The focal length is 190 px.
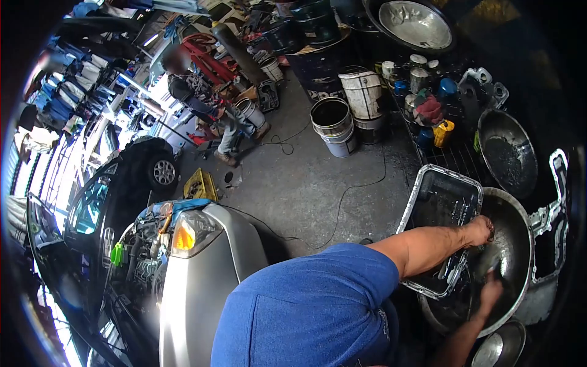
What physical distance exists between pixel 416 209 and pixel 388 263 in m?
0.41

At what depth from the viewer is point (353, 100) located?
3.723 ft

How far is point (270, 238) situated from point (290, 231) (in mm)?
208

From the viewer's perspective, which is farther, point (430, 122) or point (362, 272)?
point (430, 122)

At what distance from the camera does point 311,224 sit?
1556mm

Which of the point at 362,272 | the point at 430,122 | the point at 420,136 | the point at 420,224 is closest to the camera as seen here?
the point at 362,272

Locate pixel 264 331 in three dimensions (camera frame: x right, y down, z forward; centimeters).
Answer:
(-2.4, 11.1, 11.9)

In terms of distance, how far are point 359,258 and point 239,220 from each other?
37.10 inches

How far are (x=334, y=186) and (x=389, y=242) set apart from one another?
1.33 m

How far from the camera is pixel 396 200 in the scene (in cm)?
130.4

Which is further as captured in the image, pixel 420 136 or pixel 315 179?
pixel 315 179

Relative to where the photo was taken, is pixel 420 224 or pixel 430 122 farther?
pixel 430 122

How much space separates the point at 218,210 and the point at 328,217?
2.855 ft

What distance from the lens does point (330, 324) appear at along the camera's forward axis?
12.7 centimetres

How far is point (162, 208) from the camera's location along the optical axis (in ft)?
3.46

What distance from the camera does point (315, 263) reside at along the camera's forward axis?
0.622 feet

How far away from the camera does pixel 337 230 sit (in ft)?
4.74

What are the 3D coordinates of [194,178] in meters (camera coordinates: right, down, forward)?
(-1.352, -0.182, 2.304)

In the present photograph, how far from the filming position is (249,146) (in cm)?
222.7

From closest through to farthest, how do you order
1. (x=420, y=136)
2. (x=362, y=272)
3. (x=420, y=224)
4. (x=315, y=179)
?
(x=362, y=272), (x=420, y=224), (x=420, y=136), (x=315, y=179)

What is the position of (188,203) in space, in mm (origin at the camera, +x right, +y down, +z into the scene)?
(-675, 72, 1069)

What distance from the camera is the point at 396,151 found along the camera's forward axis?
1401 mm

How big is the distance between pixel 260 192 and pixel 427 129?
159.9cm
